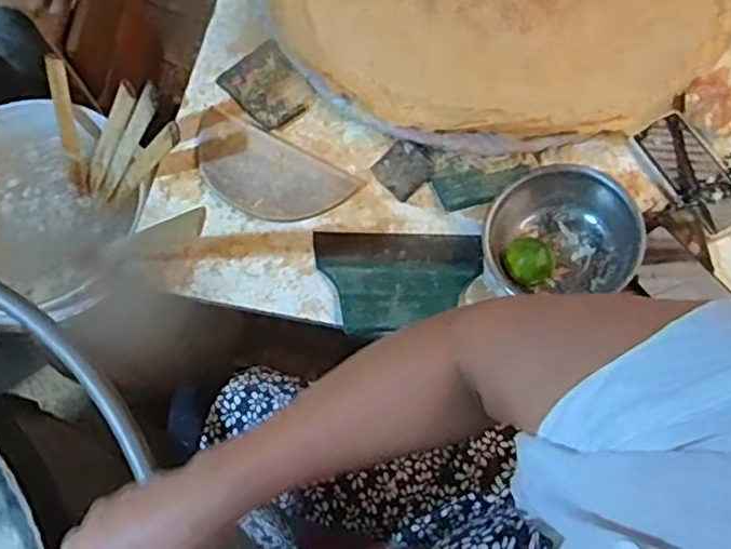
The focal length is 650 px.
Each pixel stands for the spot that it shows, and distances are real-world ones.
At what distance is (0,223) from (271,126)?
37.9 cm

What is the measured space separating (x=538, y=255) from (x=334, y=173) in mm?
263

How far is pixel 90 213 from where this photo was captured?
884 millimetres

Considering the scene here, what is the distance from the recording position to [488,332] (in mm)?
378

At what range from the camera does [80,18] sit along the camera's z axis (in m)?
1.215

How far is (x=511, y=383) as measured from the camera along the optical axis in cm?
35.4

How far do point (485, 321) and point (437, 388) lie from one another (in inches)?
1.97

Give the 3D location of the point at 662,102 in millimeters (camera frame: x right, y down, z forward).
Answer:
(371, -215, 799)

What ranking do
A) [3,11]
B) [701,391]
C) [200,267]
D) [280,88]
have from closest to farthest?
[701,391], [200,267], [280,88], [3,11]

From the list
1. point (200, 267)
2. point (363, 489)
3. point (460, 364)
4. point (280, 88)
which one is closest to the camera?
point (460, 364)

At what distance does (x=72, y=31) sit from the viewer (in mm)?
1203

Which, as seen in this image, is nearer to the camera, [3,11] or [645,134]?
[645,134]

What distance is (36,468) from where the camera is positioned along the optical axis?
1.836 ft

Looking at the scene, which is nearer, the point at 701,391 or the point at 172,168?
the point at 701,391

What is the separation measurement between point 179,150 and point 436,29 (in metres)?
0.358

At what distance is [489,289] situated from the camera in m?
0.751

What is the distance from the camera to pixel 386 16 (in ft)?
2.738

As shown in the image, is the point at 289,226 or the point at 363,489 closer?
the point at 363,489

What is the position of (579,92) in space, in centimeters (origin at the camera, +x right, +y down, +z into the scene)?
(26.3, -22.4, 79.0)

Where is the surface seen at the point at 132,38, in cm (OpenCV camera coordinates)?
(-57.7, -58.5, 164.3)

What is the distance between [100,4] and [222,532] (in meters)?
1.160

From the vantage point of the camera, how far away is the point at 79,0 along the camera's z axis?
3.974 feet

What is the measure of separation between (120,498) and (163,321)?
65.6 centimetres
